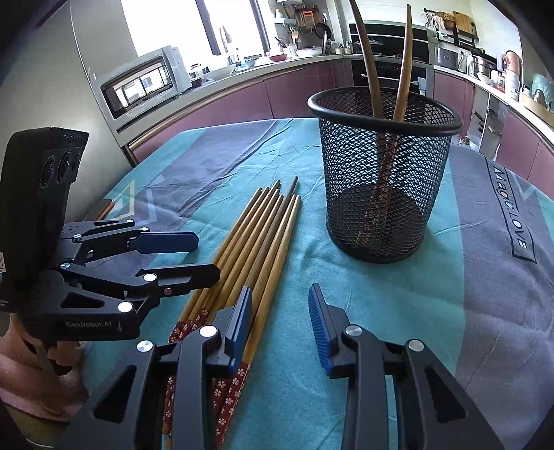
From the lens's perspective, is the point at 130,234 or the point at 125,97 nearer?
the point at 130,234

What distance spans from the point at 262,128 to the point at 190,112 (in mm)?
486

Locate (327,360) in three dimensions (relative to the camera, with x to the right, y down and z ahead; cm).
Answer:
(1.9, 4.6, 7.1)

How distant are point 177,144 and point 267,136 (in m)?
0.225

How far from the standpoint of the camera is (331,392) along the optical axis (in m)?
0.089

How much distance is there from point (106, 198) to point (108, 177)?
0.109 metres

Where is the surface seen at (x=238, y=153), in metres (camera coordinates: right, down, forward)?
(-0.057, -0.122, 0.280)

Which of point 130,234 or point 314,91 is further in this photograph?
point 314,91

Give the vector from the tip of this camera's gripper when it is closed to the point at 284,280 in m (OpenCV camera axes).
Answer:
(0.003, -0.009, 0.011)

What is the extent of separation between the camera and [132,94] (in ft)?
1.712

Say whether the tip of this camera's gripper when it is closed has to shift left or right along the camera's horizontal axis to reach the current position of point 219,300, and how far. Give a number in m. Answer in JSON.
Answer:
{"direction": "left", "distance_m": 0.041}

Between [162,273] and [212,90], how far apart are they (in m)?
0.800

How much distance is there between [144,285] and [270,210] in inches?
4.74

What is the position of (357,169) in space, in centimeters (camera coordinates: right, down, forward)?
(3.8, -3.4, 9.4)

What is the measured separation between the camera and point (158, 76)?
0.549 meters

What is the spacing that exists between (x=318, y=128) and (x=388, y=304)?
25.5cm

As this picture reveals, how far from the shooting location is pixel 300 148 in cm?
25.1

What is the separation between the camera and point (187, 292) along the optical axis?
0.116 m

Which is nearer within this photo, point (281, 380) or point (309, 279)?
point (281, 380)

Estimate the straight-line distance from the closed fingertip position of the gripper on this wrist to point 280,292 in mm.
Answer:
6

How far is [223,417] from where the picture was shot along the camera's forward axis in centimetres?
8.5

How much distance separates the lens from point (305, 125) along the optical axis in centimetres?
28.2

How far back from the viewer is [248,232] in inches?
6.71

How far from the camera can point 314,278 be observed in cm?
13.7

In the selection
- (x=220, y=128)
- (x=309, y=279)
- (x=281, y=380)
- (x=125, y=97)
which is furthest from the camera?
(x=125, y=97)

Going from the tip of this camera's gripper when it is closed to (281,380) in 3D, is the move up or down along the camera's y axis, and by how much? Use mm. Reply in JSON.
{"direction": "down", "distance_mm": 41}

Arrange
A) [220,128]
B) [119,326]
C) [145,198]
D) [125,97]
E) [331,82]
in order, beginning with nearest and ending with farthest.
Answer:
[119,326] → [145,198] → [220,128] → [125,97] → [331,82]
